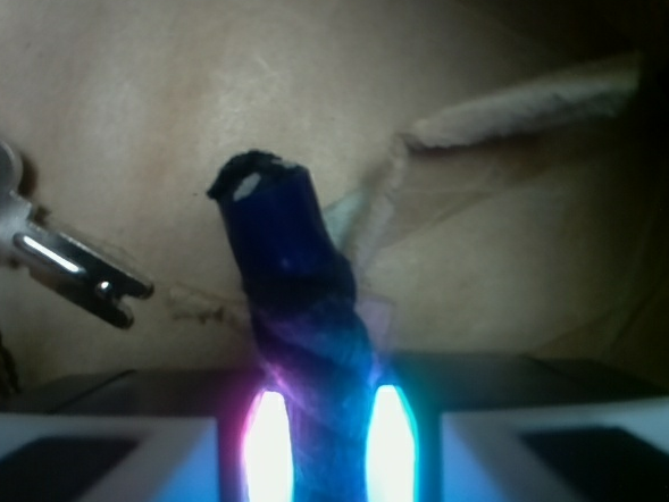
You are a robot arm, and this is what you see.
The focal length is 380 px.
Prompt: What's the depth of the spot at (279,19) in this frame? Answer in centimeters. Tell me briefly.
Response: About 6.2 cm from the camera.

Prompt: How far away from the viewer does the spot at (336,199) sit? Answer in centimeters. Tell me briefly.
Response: Somewhere near 6.5 cm.

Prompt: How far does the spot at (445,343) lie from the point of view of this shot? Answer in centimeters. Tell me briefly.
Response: Roughly 6.9 cm from the viewpoint.

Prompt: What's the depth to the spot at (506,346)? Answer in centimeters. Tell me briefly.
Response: It's roughly 6.9 cm from the lens.

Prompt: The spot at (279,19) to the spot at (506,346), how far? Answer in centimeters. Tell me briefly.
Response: The distance is about 7.0 cm.

